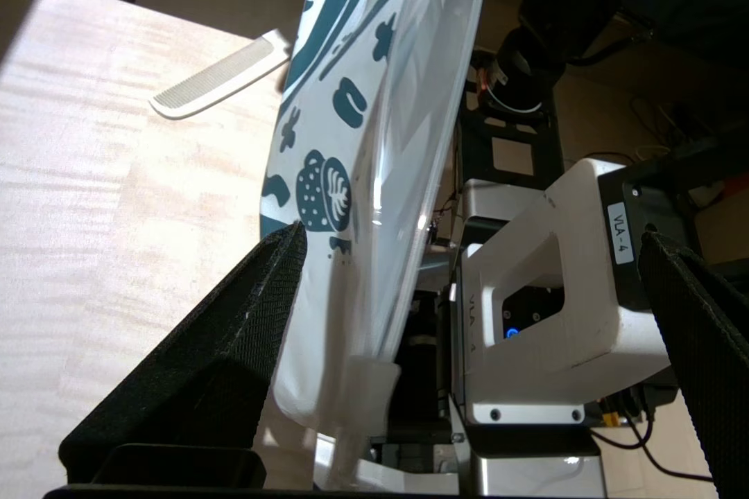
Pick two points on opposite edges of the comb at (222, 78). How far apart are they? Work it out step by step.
True span: about 2.6 cm
Edges: (214, 63), (231, 94)
Apparent span = sqrt((231 - 214)^2 + (94 - 63)^2) = 35 px
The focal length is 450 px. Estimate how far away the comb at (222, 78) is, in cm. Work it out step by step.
Depth = focal length * true span / apparent span = 450 * 2.6 / 35 = 33.4 cm
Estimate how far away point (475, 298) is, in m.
0.48
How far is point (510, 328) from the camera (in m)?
0.52
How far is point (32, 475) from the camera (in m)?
0.21
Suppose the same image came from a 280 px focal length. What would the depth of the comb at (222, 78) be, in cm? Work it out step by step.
Depth = focal length * true span / apparent span = 280 * 2.6 / 35 = 20.8 cm
